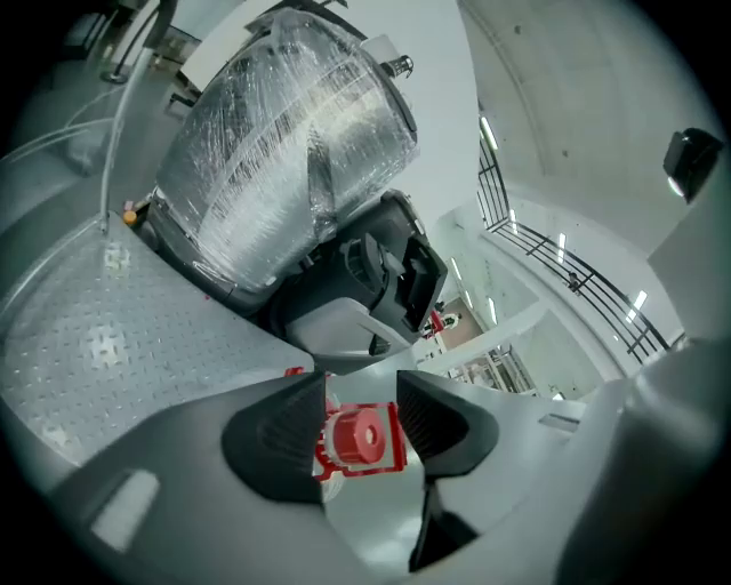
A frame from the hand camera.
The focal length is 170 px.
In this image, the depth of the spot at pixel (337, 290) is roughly 673 mm.
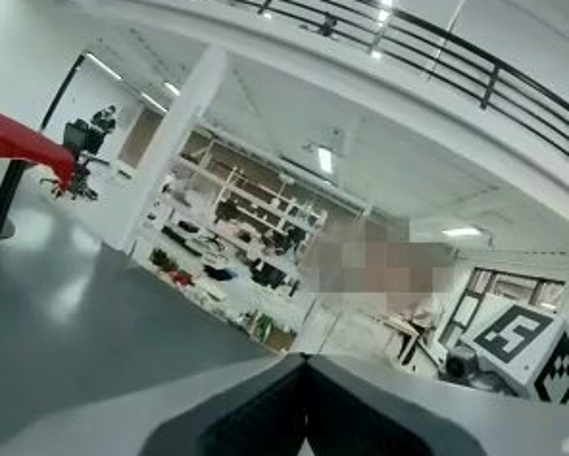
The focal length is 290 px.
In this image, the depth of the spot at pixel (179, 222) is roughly 3234 mm.
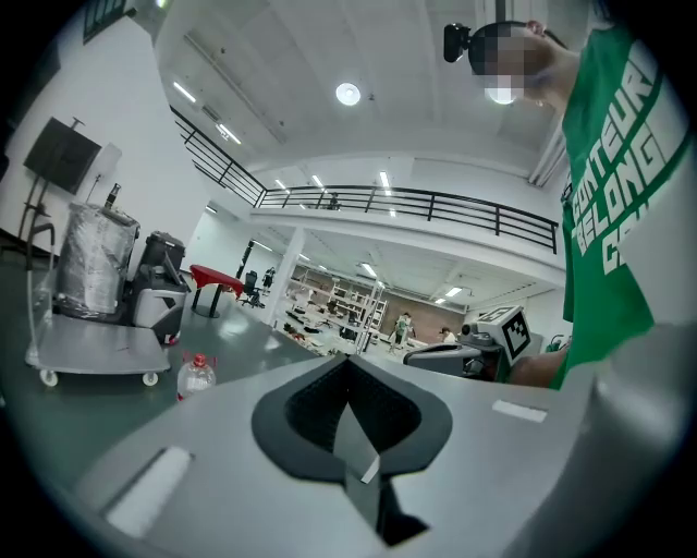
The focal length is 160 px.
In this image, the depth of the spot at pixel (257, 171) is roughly 5897 mm.
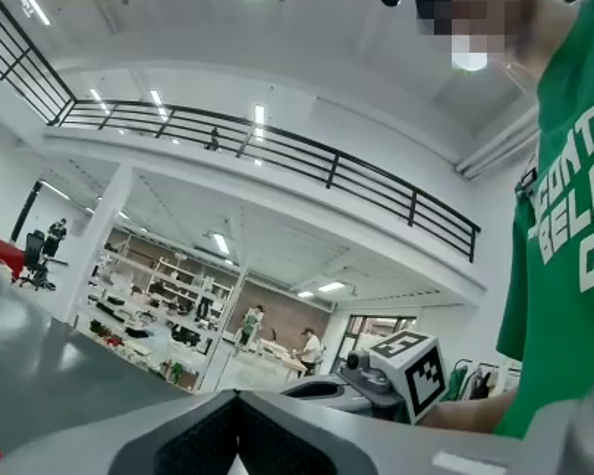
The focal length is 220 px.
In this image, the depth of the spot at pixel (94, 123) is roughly 2847 mm.
